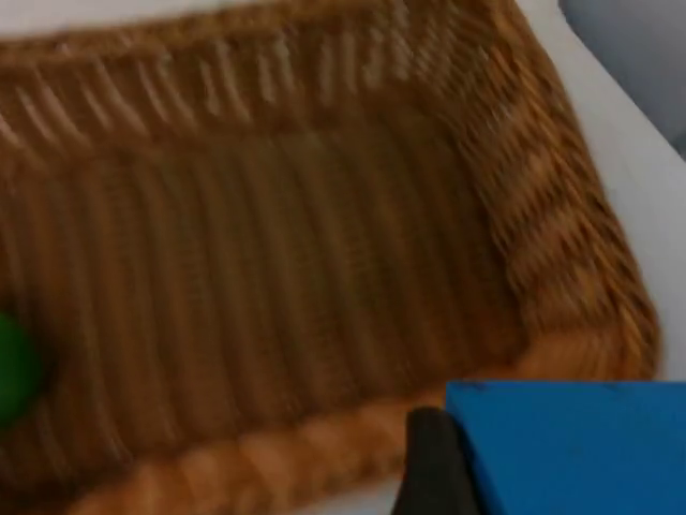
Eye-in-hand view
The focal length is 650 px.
[request] how far apart the surface at x=653, y=319 and the surface at x=44, y=260
A rough figure will do.
[reply] 0.25 m
[request] From this vantage point, how far off is the surface at x=653, y=319? A rough figure will do.
[reply] 0.25 m
[request] How far does the camera sit from the surface at x=327, y=394? A rough figure will do.
[reply] 0.29 m
[request] How far back from the lens is the surface at x=77, y=157? A rough figure will do.
[reply] 0.30 m
[request] Find the distance between the surface at x=243, y=220 and the camera. A rough figure will do.
[reply] 0.30 m
